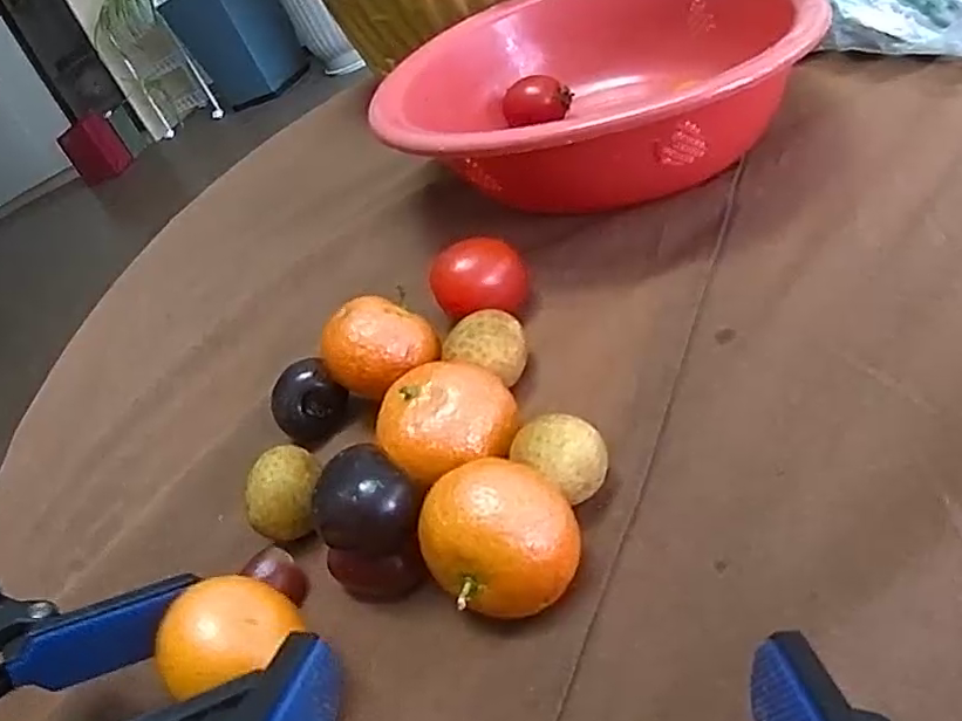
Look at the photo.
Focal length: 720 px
**If a sensor reports each object's distance from the lens in meters, which reading would be higher, the orange @ [502, 544] or the red tomato @ [476, 275]?**
the red tomato

**Suppose the image is mirrored top-to-bottom; is the red tomato @ [476, 275] then positioned higher in it than the orange @ [502, 544]?**
no

**Working up from the photo's lower edge, would the red tomato @ [476, 275] be met later than the orange @ [502, 544]?**
yes

